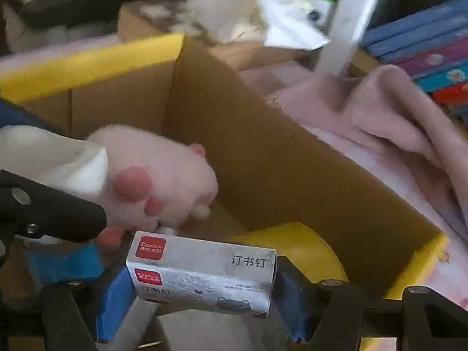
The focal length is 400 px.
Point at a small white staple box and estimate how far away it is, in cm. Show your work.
Location: (227, 278)
Edge pixels: (127, 264), (272, 284)
Span in pixels = √((272 − 127)² + (284 − 264)²) = 146 px
Physical span ≈ 4.9 cm
Depth = focal length × physical span ÷ span in pixels = 400 × 4.9 ÷ 146 = 13.4 cm
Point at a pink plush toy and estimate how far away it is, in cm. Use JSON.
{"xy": [162, 182], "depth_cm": 24.6}
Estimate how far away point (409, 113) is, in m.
0.402
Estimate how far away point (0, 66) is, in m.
0.420
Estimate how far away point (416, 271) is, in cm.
17.3
